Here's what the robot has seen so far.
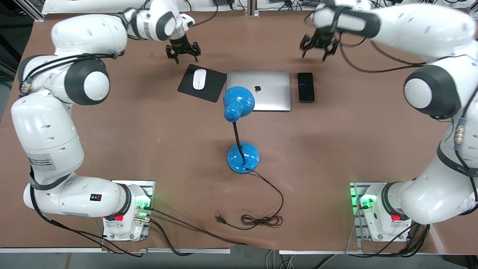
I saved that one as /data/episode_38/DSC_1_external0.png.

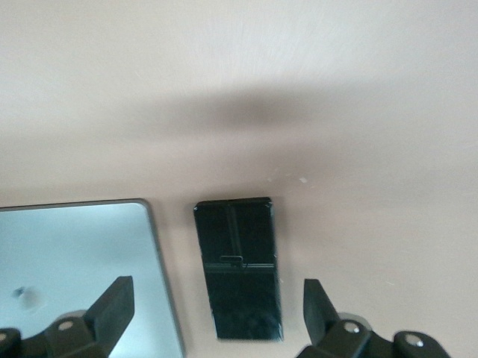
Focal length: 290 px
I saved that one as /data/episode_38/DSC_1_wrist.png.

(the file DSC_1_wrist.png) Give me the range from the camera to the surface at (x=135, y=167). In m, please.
0.266
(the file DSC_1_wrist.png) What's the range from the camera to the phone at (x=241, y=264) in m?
0.280
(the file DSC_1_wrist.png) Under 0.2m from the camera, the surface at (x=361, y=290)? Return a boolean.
False
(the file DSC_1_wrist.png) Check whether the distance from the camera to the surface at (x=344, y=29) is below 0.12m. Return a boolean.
False
